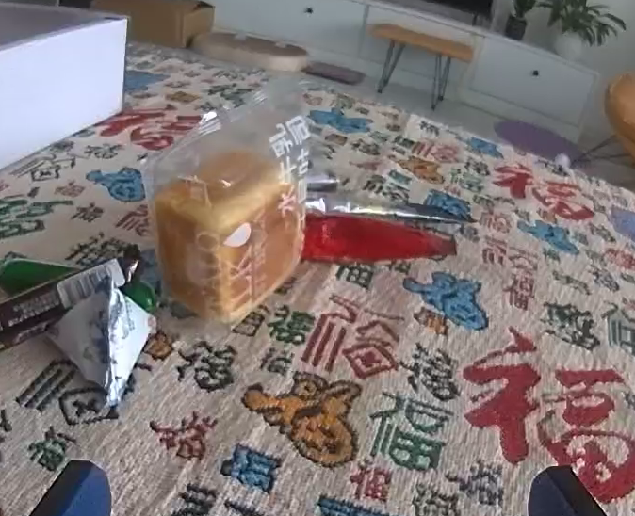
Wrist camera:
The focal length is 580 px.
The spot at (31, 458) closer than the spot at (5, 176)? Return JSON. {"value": true}
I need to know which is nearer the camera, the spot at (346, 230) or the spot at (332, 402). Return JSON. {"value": "spot at (332, 402)"}
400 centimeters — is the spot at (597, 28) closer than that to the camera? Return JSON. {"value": true}
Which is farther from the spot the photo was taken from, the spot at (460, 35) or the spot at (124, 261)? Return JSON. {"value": "spot at (460, 35)"}
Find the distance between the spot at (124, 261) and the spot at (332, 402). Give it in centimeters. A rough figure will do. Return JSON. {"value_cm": 13}
